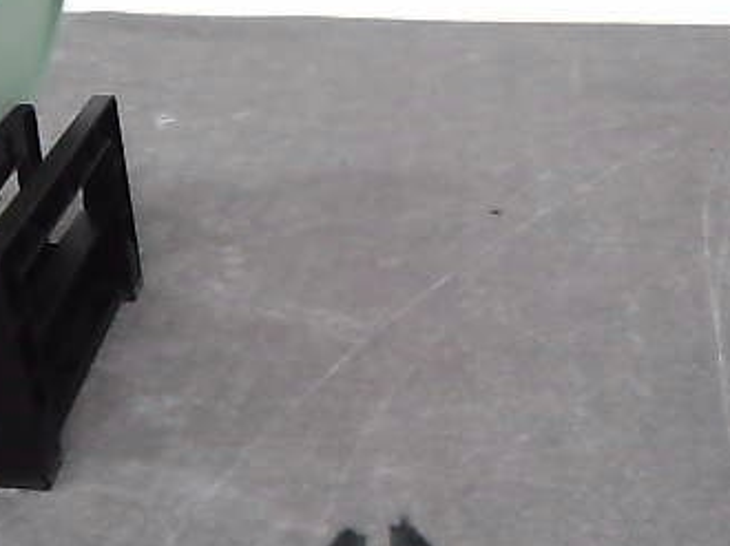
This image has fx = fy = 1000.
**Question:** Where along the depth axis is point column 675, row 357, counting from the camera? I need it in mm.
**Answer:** 355mm.

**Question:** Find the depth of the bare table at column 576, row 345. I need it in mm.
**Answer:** 360mm.

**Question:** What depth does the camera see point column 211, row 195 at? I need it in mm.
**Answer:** 464mm.

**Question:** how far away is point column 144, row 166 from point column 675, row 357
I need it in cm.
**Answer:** 26.9cm.

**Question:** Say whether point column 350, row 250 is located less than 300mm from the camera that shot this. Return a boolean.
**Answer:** False

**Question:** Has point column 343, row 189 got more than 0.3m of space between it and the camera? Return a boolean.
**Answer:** True

